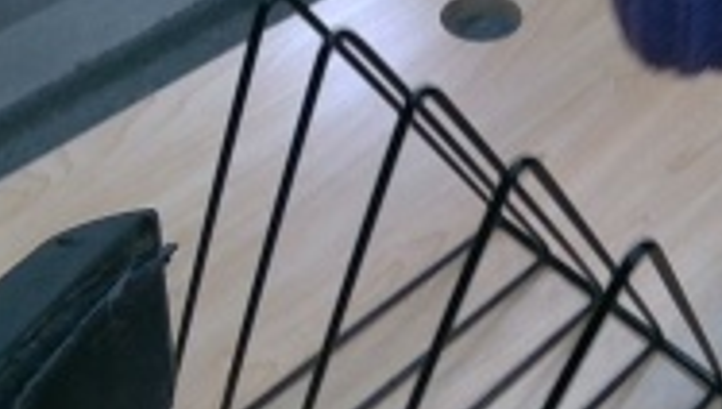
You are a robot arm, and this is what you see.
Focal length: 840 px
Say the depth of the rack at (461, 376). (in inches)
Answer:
Approximately 13.5 inches
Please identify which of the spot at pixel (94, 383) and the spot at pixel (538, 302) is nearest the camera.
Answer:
The spot at pixel (94, 383)
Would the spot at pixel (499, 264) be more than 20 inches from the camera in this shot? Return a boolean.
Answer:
False
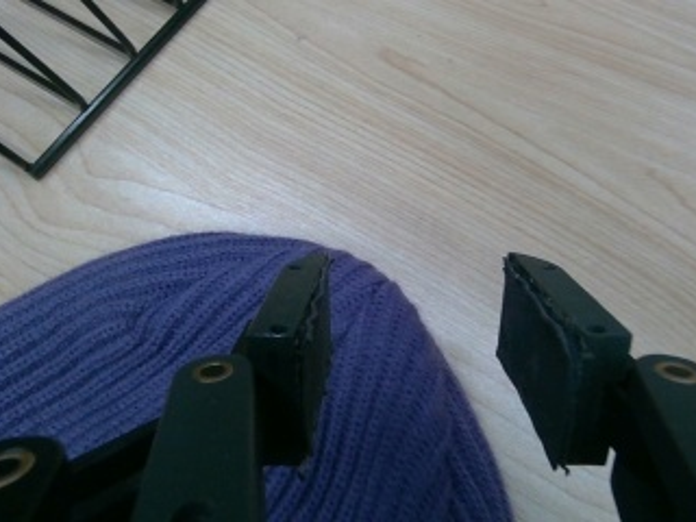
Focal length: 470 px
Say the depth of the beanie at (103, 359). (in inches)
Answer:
Approximately 6.4 inches
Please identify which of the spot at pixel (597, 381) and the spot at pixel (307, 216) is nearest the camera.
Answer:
The spot at pixel (597, 381)
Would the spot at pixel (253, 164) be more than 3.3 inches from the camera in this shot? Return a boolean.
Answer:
True
